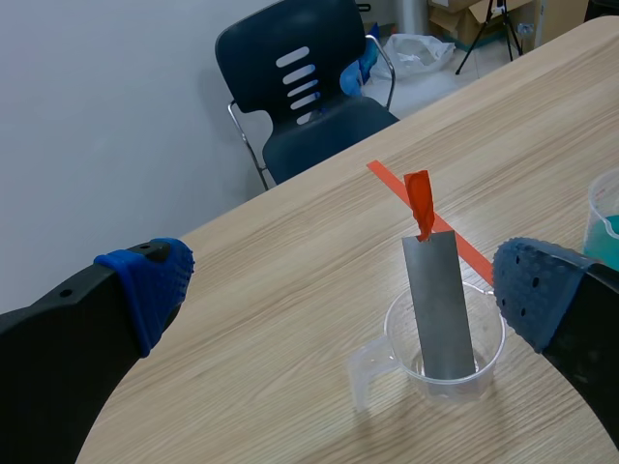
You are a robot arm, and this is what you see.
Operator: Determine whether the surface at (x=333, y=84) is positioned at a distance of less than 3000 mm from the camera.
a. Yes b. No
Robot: a. Yes
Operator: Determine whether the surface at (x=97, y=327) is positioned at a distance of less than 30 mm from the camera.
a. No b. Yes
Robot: a. No
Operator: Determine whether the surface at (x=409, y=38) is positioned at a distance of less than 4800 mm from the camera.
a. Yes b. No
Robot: a. Yes
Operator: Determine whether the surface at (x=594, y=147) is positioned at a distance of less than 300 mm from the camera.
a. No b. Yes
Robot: a. No
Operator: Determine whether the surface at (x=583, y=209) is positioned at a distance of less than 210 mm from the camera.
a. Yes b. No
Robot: b. No
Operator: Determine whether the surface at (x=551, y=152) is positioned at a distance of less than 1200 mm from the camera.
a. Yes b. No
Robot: a. Yes
